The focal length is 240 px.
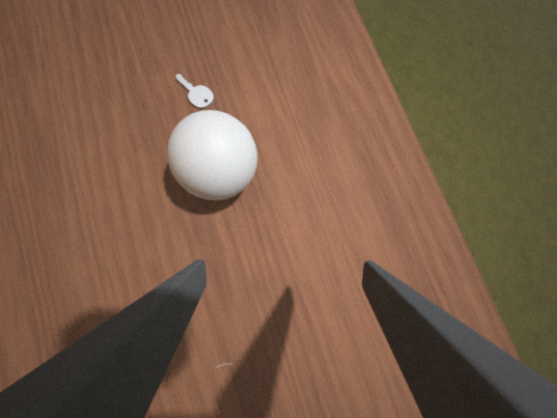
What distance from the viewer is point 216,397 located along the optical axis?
17.7cm

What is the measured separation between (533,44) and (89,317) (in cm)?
226.2

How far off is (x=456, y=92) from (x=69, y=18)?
1.57 m

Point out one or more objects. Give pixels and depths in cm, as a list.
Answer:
- key (197, 94): 22.6 cm
- ball (211, 154): 15.1 cm

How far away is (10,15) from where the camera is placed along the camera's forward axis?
22.1 cm

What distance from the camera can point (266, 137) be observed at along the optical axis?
0.754 ft

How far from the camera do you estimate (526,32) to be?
141.6 cm

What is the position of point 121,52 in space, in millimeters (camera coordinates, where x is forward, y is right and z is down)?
(228, -152, -150)

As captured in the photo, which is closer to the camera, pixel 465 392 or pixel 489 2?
pixel 465 392

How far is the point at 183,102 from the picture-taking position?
22.6 cm

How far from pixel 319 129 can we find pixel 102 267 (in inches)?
8.98

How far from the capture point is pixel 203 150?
0.15 metres

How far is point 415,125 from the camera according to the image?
3.838 feet

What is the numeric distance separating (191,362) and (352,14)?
15.25 inches

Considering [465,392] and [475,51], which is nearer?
[465,392]

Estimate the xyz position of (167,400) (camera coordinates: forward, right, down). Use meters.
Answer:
(0.172, -0.084, 0.144)

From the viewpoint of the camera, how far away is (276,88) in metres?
0.24
